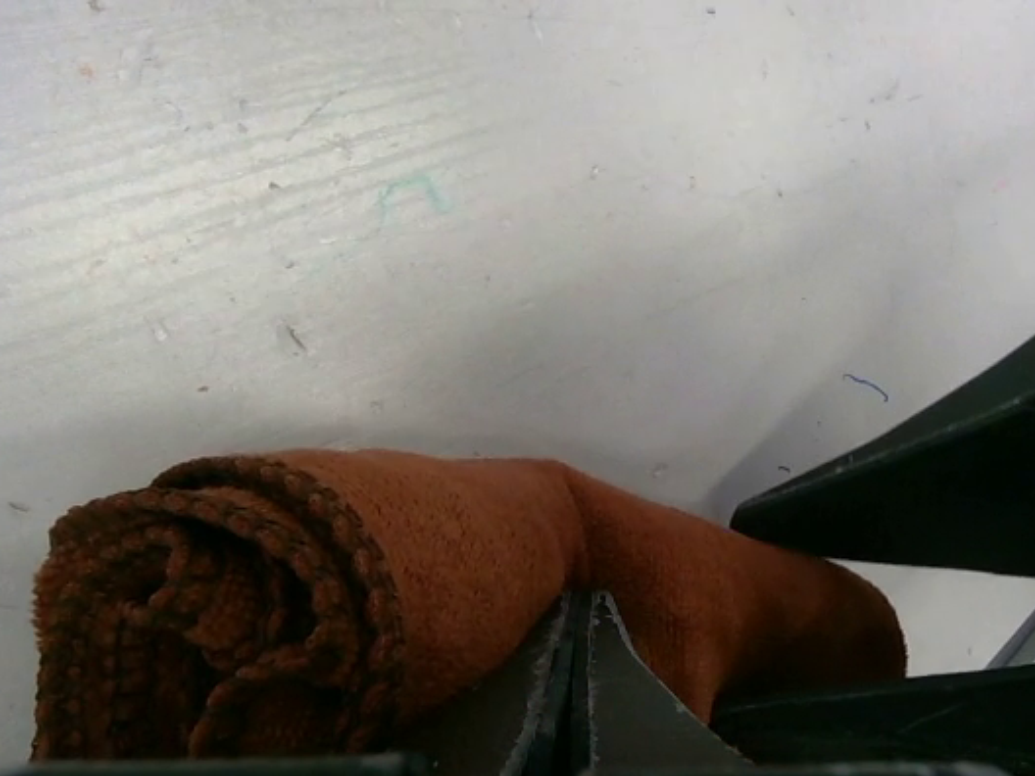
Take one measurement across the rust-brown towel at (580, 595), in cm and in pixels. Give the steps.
Real size ~ 15.8 cm
Edges: (36, 609), (873, 588)
Size in the image = sqrt((873 - 36)**2 + (609 - 588)**2) = 837 px
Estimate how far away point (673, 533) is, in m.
0.15
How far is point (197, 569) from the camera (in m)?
0.10
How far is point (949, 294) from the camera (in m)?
0.26
